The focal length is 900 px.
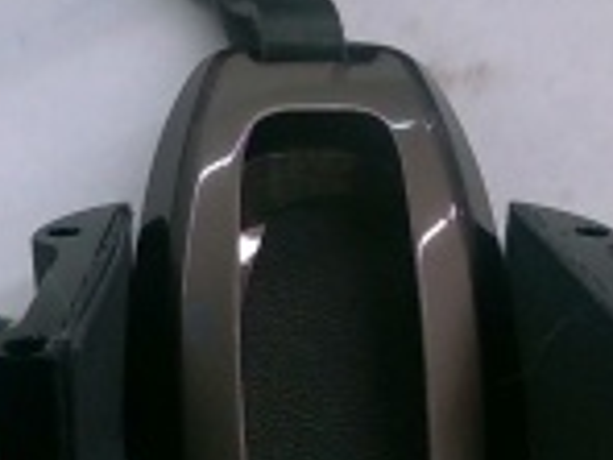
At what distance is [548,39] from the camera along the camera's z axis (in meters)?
0.140

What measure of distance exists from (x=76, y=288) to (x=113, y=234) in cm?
1.4

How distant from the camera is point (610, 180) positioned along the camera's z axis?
0.129 m

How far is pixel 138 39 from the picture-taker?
0.136 metres

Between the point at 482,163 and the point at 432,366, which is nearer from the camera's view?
the point at 432,366

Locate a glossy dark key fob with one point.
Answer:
(325, 395)

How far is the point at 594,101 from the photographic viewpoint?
0.135 meters

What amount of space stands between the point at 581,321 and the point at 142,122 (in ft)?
0.231

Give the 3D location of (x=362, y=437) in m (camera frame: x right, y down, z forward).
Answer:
(0.005, 0.021, 0.090)

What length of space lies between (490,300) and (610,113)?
0.051 meters

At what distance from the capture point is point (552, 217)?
0.097 meters

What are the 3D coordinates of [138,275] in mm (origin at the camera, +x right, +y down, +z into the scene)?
(-18, 5, 97)

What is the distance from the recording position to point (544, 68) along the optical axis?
138mm

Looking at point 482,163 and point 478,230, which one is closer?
point 478,230

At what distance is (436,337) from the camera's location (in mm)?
92

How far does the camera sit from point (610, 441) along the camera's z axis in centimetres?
7.7

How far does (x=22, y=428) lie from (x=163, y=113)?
6.7cm
